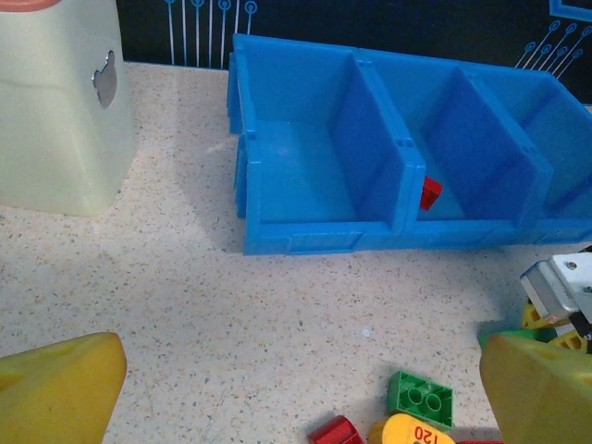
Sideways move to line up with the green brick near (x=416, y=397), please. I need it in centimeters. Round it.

I'd say 10 cm right.

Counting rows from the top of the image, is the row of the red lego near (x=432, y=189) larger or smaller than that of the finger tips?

The row number is smaller for the red lego near (x=432, y=189).

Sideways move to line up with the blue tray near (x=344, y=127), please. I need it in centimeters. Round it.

I'd say 5 cm right.

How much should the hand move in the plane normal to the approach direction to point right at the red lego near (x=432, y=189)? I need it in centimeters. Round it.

Shift 16 cm right and 9 cm down.

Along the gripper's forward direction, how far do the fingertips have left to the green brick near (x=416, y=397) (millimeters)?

About 134 mm, forward only.

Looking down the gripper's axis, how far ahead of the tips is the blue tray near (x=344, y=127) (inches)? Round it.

Something like 15 in.

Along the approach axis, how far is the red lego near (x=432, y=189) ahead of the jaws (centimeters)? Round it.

34 cm ahead.

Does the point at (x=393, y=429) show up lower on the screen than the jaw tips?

Yes.

